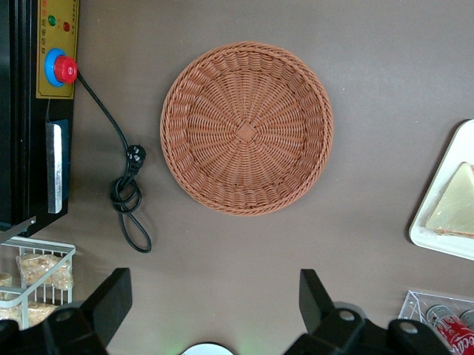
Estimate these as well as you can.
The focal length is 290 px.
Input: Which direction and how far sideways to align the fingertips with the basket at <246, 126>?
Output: 2.9 cm right
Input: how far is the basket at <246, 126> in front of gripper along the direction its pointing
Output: 37.7 cm
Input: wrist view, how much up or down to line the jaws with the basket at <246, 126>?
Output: 9.0 cm up
